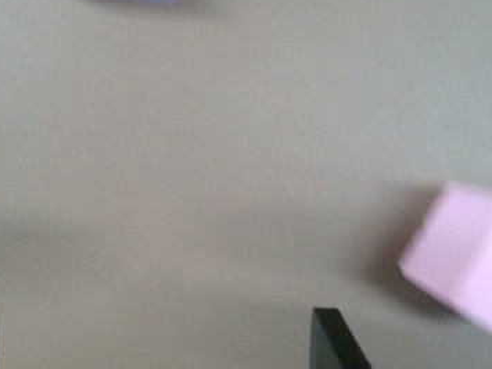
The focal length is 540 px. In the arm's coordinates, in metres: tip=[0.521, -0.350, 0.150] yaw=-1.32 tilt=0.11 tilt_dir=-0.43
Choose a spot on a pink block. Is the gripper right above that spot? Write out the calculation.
Pink block: at (485, 255)
Spot straight below the gripper: (153, 233)
Offset right in the picture: about 0.168 m
Offset up in the picture: about -0.004 m
Picture right, in the arm's axes = (cos(yaw), sin(yaw)) = (cos(-1.32), sin(-1.32)) = (0.248, -0.969)
Picture up, in the arm's axes = (-sin(yaw), cos(yaw)) = (0.969, 0.248)
Move = offset right * picture right + offset up * picture up = 0.168 * (0.248, -0.969) + (-0.004) * (0.969, 0.248) = (0.038, -0.164) m
Target = tip + move = (0.521, -0.350) + (0.038, -0.164) = (0.559, -0.514) m
Distance to move = sqrt(0.038^2 + (-0.164)^2) = 0.168 m
Lined up (within 0.02 m)? 0.168 >= 0.02, so no
